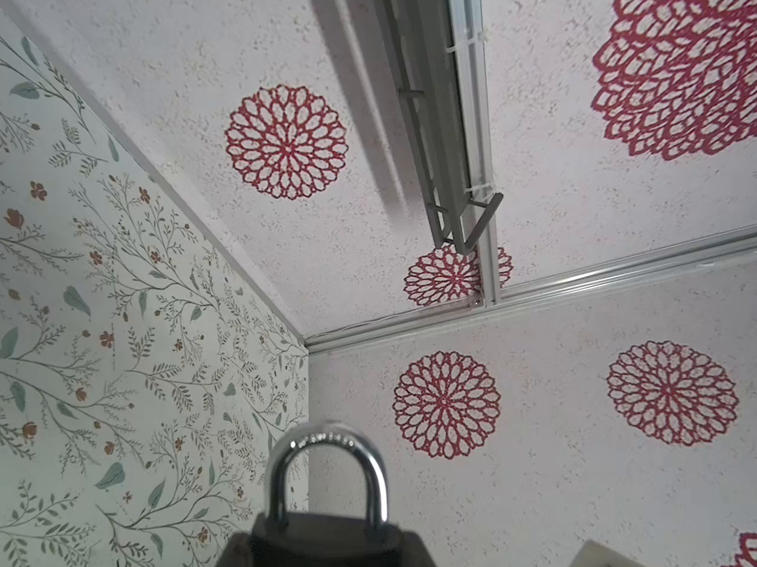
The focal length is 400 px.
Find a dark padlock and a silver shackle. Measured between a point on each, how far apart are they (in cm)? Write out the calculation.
Dark padlock: pixel (324, 558), depth ≈ 8.0 cm
Silver shackle: pixel (320, 433), depth ≈ 9.4 cm
Gap in the image plane ≈ 2.0 cm
Depth gap = 9.4 - 8.0 = 1.4 cm
Total distance = √(gap in the image plane² + depth gap²) = √(2.0² + 1.4²) = 2.4 cm
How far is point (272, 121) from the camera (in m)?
0.54
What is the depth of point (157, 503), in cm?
43.1
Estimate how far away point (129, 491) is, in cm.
40.2
